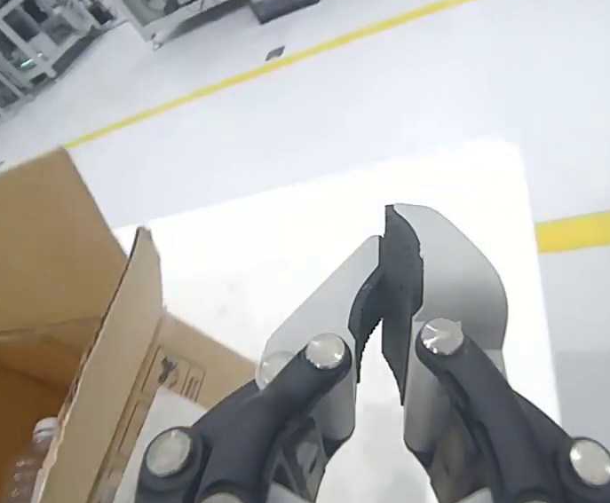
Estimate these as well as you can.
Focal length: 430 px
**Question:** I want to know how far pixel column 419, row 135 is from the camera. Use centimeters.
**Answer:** 148.6 cm

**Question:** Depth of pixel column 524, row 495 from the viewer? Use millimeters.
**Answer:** 57 mm

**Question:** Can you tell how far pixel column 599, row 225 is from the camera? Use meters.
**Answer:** 0.948 m

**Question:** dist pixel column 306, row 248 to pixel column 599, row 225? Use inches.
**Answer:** 33.1 in

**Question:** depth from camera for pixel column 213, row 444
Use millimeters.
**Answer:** 77 mm

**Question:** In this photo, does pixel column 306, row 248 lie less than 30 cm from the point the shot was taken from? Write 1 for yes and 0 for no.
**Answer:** 0

